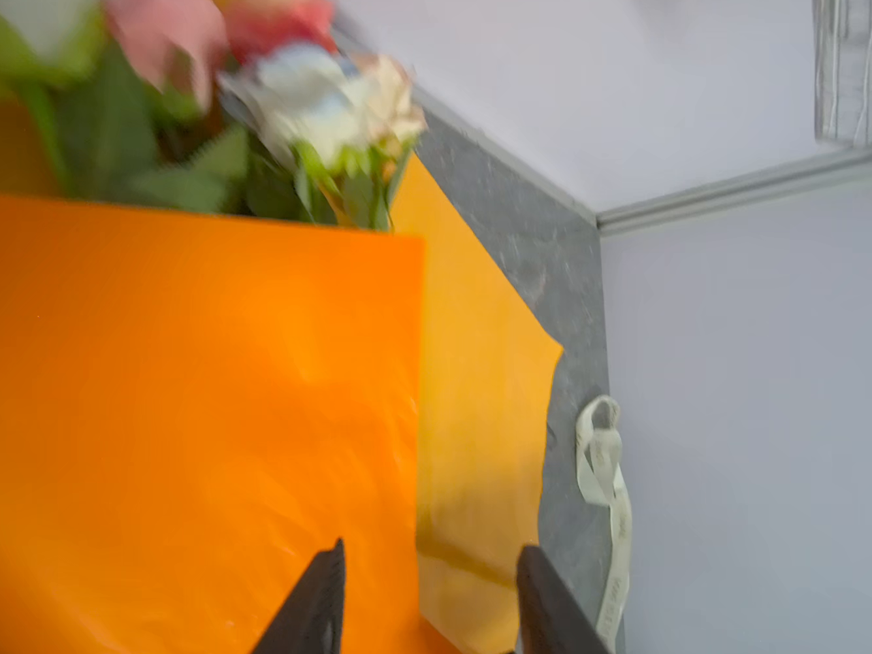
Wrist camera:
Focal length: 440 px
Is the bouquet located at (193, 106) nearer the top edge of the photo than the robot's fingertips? yes
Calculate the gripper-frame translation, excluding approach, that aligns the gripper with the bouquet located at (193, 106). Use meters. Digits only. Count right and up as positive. -0.097, 0.081
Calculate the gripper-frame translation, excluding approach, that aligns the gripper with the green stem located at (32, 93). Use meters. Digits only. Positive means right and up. -0.136, 0.086
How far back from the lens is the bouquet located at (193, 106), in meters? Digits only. 0.195
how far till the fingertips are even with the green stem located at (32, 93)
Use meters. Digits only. 0.115
